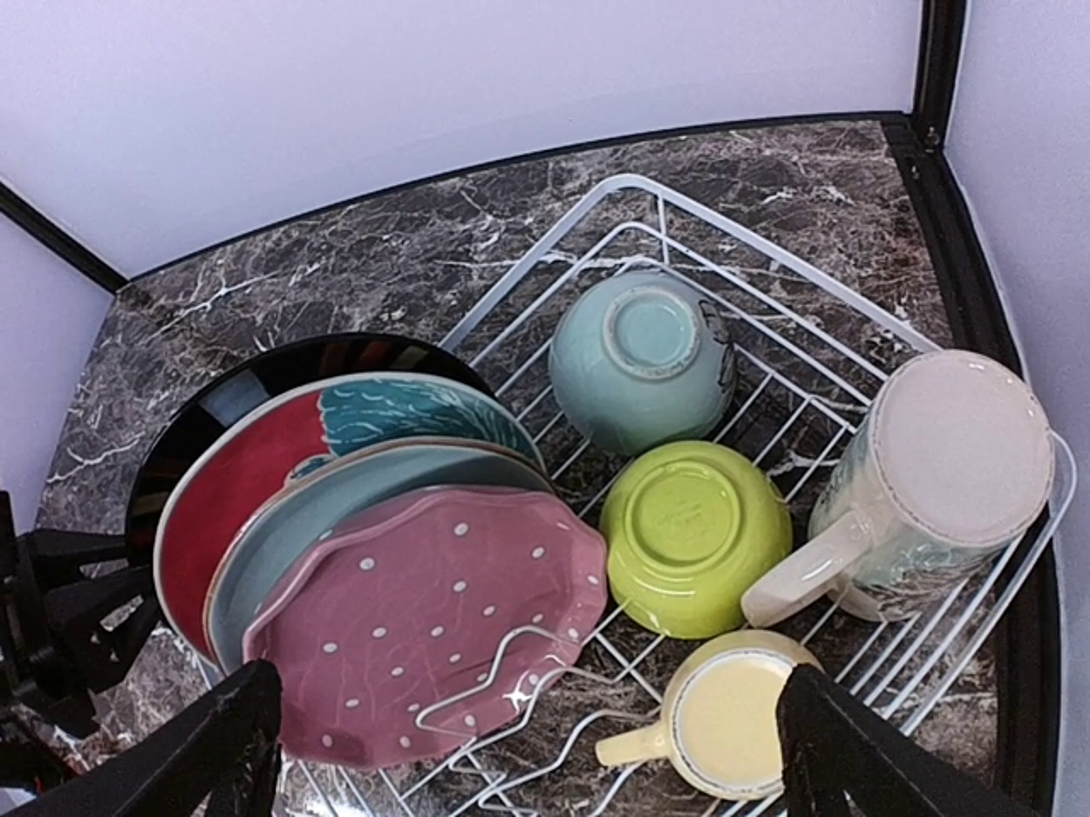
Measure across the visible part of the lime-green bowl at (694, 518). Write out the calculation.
True size ≈ 10.2 cm
Opposite edges: (635, 618), (742, 456)
Apparent size = √((742 − 635)² + (618 − 456)²) = 194 px
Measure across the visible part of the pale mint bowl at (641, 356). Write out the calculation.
True size ≈ 10.7 cm
Opposite edges: (553, 383), (729, 337)
Apparent size = √((729 − 553)² + (383 − 337)²) = 182 px
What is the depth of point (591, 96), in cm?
49.6
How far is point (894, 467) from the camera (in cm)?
16.9
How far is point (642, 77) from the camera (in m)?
0.469
